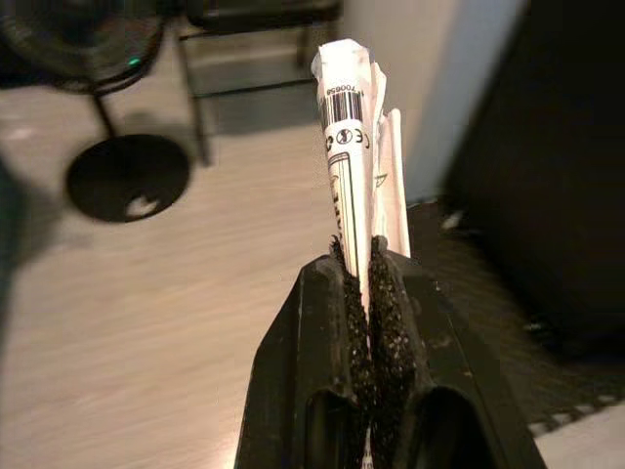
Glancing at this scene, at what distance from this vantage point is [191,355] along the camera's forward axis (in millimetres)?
807

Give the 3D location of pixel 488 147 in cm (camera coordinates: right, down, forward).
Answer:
(37.8, -17.8, 84.2)

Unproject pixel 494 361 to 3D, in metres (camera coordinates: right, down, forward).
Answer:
(0.031, 0.022, 0.066)

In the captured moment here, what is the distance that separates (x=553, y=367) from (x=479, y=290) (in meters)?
0.203

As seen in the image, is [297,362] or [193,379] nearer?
[297,362]

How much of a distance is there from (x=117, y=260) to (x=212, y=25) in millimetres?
572

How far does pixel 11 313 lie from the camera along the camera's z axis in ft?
2.753

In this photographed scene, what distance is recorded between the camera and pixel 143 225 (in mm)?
987

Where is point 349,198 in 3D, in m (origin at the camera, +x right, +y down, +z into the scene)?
(0.009, -0.008, 0.100)

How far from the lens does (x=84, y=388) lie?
0.788m

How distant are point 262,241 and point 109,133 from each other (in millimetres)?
466

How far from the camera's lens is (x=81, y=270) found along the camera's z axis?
2.947 feet

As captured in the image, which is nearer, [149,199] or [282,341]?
[282,341]

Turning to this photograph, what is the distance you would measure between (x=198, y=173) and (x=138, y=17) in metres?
0.419

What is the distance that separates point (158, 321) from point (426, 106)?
72.8cm

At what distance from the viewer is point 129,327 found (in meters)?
0.832

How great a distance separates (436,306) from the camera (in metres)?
0.071

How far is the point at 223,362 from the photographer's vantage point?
2.623 feet

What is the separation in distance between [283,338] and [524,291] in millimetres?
915

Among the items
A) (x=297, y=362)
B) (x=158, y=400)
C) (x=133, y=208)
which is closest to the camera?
(x=297, y=362)

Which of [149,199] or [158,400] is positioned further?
[149,199]

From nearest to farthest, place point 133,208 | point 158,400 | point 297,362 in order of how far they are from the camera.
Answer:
point 297,362, point 158,400, point 133,208

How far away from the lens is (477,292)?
2.861 feet
